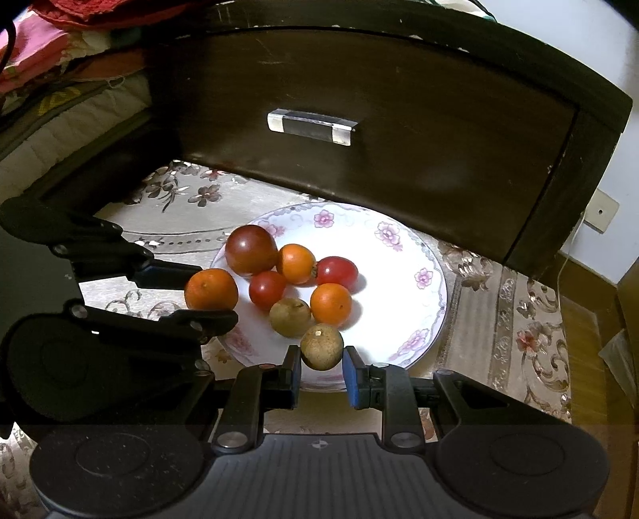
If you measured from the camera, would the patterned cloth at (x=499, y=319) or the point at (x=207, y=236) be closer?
the patterned cloth at (x=499, y=319)
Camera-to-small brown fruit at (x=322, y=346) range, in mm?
137 mm
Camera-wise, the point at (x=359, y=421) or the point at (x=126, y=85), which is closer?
the point at (x=359, y=421)
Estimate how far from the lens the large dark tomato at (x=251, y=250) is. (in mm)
212 mm
